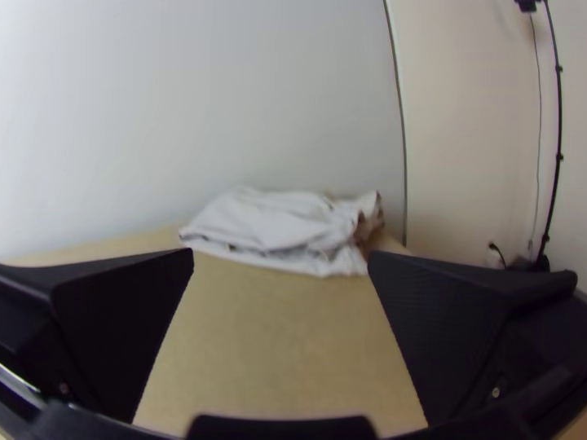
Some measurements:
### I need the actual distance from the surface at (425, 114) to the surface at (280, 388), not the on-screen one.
73.6 centimetres

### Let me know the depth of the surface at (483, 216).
88.2 centimetres

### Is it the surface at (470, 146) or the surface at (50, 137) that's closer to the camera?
the surface at (50, 137)

